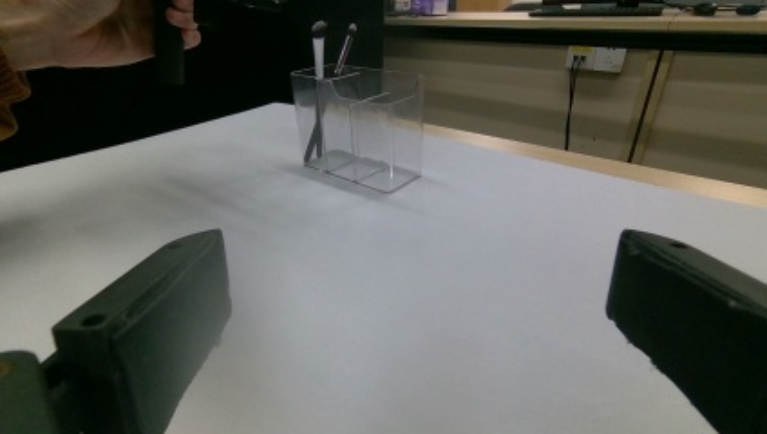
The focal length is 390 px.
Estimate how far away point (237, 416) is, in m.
0.182
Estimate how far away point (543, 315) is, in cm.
23.0
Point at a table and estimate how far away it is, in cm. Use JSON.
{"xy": [416, 333], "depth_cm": 22.2}
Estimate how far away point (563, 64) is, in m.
1.320
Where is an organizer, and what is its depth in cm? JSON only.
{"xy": [362, 127], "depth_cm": 35.5}
